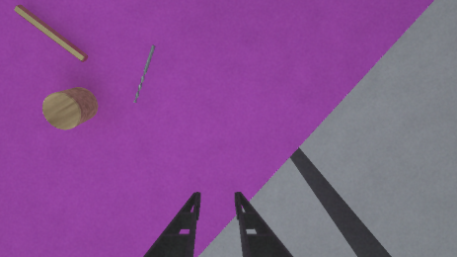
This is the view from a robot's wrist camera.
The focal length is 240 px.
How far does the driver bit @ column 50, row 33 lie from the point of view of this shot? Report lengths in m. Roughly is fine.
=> about 0.21 metres
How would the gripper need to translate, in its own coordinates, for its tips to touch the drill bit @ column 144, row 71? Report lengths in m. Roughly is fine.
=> 0.07 metres to the left, 0.06 metres up, 0.10 metres forward
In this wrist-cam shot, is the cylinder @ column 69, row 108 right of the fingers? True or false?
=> false
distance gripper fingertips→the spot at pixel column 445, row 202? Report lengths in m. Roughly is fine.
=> about 0.39 metres
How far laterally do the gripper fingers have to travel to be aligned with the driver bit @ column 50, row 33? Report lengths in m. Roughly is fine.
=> 0.15 metres to the left
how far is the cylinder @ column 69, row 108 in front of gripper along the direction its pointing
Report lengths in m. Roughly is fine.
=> about 0.08 metres
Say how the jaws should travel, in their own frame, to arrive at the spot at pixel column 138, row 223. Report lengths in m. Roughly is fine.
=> 0.09 metres to the left, 0.11 metres down, 0.11 metres forward
